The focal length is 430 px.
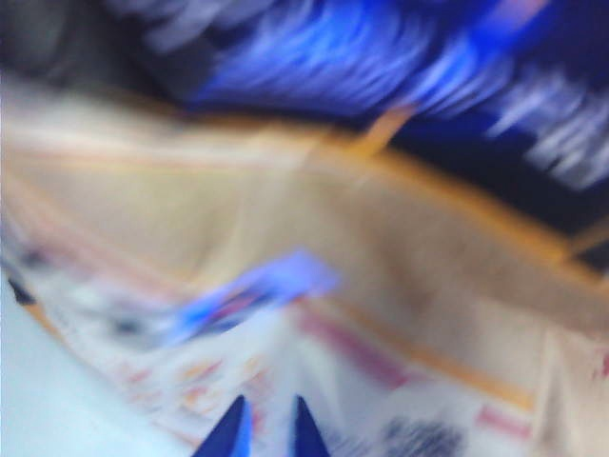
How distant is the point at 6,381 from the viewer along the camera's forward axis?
0.21 m

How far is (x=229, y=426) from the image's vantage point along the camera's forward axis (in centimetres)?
8.5

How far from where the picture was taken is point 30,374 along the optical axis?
216 millimetres
